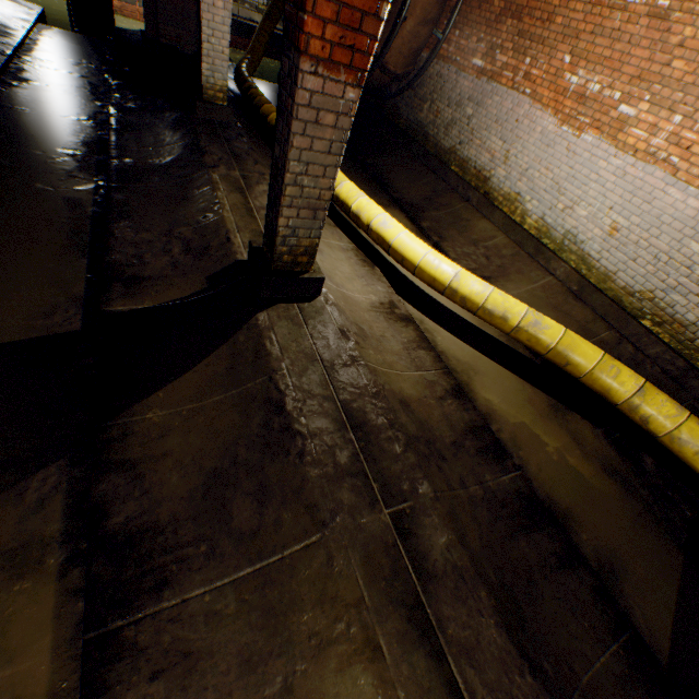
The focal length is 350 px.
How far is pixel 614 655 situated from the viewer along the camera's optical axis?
240 centimetres

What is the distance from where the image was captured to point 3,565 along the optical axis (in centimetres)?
196

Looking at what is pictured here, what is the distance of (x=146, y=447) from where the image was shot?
2471mm

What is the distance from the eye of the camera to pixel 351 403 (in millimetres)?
2816

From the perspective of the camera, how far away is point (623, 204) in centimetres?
500

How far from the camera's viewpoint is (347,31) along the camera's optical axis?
218 centimetres

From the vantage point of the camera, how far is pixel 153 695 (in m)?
1.69

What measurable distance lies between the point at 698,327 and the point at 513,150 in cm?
416

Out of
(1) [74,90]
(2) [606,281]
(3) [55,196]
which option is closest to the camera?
(3) [55,196]

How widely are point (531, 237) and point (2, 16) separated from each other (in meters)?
12.6

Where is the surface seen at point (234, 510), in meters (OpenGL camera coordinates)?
(-0.75, -1.04, -2.26)

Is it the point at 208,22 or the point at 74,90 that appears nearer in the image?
the point at 208,22

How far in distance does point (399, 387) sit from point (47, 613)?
9.14 feet

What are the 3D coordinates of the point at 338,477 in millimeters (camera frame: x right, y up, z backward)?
(-77, -865, -2355)

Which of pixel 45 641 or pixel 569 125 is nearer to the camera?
pixel 45 641

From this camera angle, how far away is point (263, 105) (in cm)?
717

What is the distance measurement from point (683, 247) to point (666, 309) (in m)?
0.80

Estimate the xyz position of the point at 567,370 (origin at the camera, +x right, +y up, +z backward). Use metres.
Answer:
(2.61, -0.26, -4.19)

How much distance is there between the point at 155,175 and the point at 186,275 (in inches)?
95.5

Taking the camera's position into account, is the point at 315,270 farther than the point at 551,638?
Yes

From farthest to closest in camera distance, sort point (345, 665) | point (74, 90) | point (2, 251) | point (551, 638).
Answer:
point (74, 90)
point (2, 251)
point (551, 638)
point (345, 665)

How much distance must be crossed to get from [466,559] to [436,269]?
329 cm

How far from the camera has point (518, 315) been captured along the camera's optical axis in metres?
4.20
